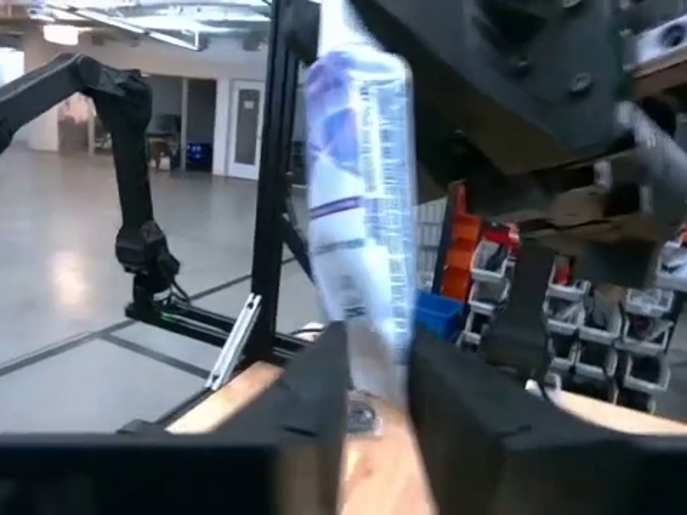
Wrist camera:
Question: Which sits closer to the camera, the point at <584, 336> or the point at <169, 93>, in this frame?
Answer: the point at <584, 336>

Question: need distance the point at <664, 173> to the point at <175, 226>
Answer: approximately 4.54 metres

Question: Compare the depth of the point at <659, 241> and the point at <175, 226>; which is closer to the camera?
Answer: the point at <659, 241>

Question: Work out which of the point at <173, 409> and the point at <664, 173> is closer to the camera.
Answer: the point at <664, 173>

Question: What distance separates the point at <46, 345> from the camera?
Answer: approximately 2.23 metres

